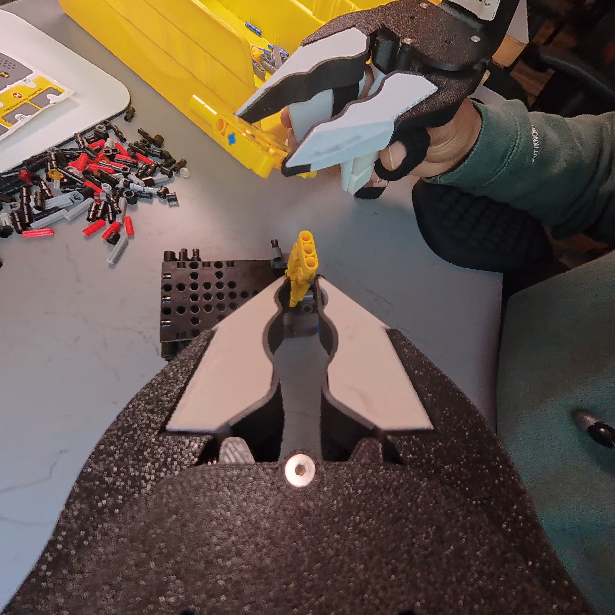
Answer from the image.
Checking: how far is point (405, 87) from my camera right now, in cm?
14.7
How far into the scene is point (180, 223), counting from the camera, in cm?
21.4
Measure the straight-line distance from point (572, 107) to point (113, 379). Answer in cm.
116.4
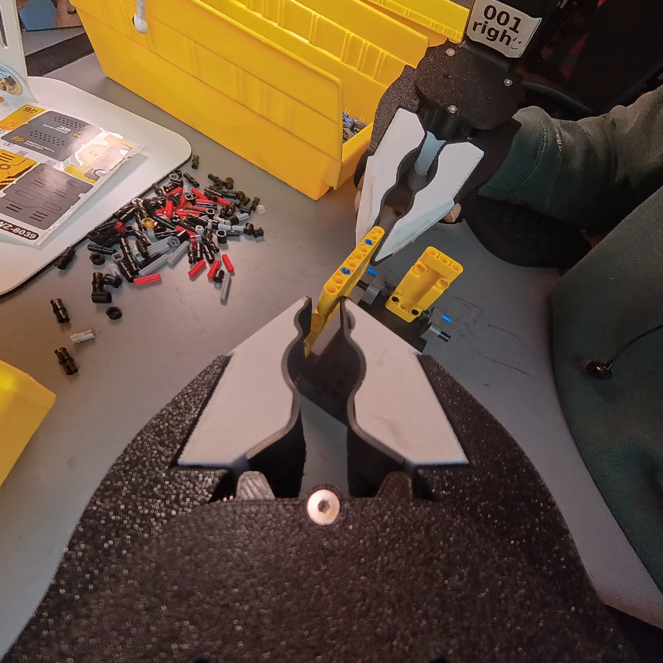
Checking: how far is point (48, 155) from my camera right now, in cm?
20.9
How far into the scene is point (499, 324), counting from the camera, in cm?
26.0
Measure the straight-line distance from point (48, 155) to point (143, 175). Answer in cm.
5.9
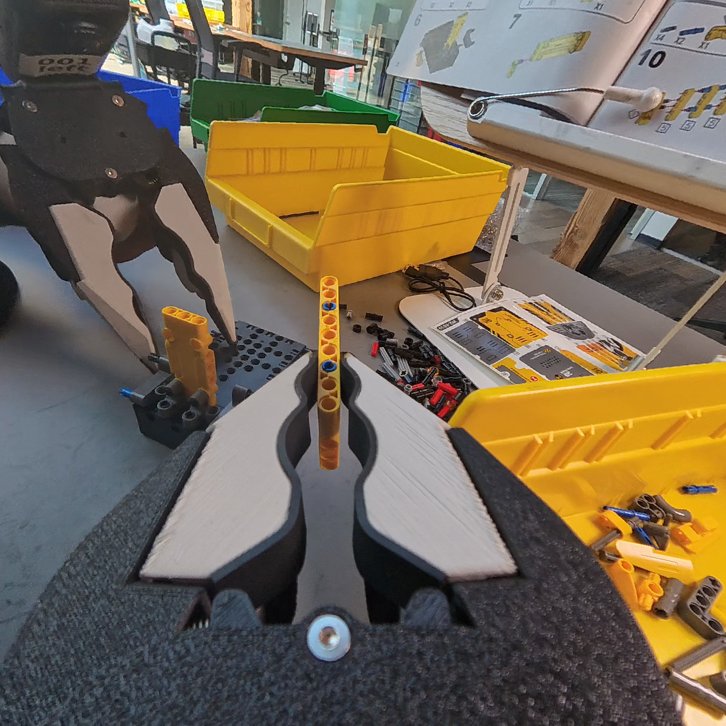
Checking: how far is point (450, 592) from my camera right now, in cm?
6.0
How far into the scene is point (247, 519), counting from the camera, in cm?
6.9
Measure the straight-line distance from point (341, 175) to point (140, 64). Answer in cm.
221.6
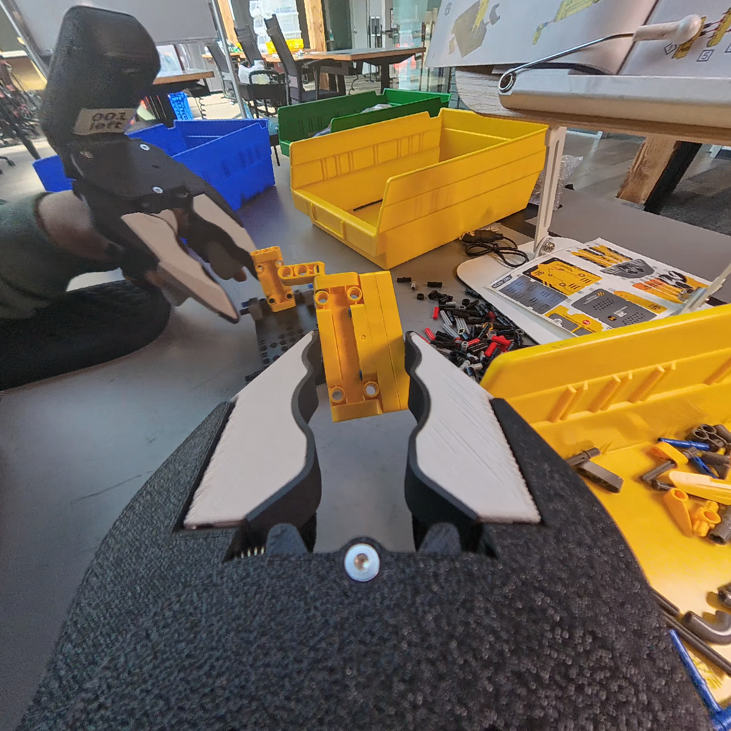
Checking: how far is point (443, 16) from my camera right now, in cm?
26.4
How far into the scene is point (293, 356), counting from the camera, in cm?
11.4
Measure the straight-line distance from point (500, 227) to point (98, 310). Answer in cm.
48.8
